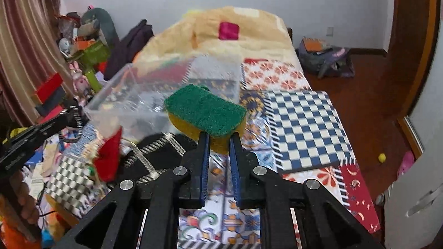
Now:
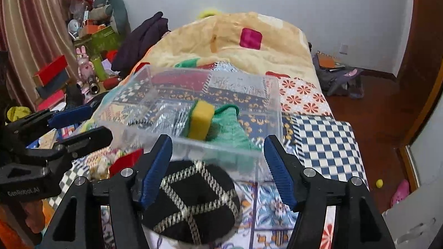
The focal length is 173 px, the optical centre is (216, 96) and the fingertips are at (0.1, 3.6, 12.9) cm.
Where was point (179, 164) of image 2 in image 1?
[152, 137]
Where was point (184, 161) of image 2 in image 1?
[156, 135]
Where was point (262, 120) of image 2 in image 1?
[233, 98]
